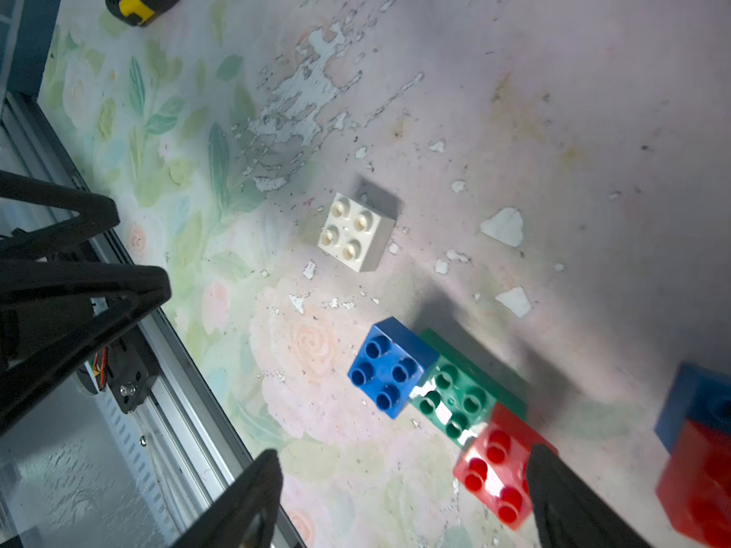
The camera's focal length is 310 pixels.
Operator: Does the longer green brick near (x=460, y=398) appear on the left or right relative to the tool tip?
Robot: From what I can see, right.
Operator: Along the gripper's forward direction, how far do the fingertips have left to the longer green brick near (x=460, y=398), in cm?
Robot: The longer green brick near (x=460, y=398): 5 cm.
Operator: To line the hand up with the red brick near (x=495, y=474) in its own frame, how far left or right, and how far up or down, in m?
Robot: Shift 0.04 m to the right and 0.04 m down.
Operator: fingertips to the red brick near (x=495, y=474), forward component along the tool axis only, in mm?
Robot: Looks like 19 mm.
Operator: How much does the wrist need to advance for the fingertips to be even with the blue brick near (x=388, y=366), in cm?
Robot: Roughly 5 cm.
